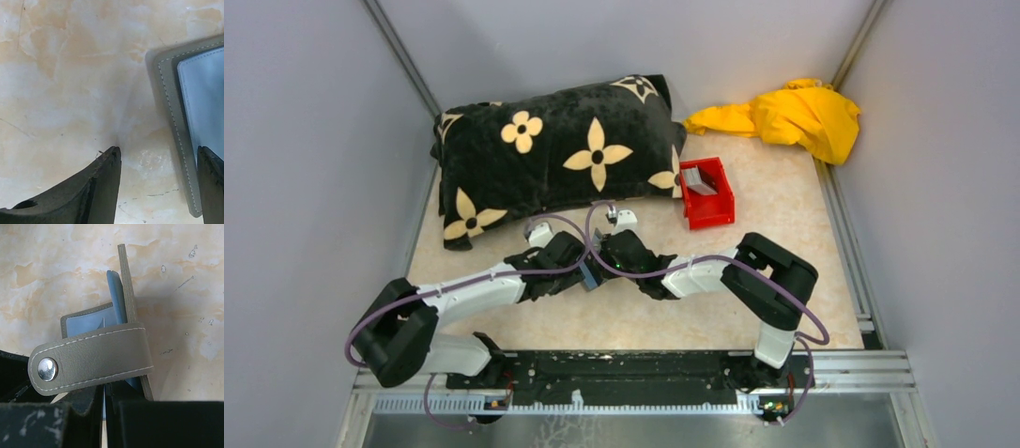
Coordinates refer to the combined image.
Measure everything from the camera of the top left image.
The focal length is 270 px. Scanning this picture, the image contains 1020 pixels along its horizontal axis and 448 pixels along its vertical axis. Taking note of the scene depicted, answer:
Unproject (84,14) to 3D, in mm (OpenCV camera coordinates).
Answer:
(-12, -46, 130)

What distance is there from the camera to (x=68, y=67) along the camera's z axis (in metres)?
0.137

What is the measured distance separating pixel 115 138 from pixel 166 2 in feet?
0.248

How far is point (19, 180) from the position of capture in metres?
0.153

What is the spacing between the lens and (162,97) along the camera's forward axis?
0.481 feet

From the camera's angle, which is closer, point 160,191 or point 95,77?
point 95,77

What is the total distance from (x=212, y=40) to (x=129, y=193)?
3.97 inches

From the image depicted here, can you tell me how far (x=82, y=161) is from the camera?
0.503 feet

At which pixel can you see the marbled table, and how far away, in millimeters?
(14,60), 134 millimeters

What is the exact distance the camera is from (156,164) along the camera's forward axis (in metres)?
0.159

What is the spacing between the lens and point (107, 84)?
0.142m

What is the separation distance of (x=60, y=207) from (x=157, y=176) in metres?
0.101

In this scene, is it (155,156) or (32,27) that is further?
(155,156)

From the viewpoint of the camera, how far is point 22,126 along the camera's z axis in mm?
144

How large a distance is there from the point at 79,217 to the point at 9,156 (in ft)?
0.279

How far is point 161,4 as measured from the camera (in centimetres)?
13.2

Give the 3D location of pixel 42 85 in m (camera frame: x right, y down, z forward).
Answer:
(-0.033, -0.013, 0.139)
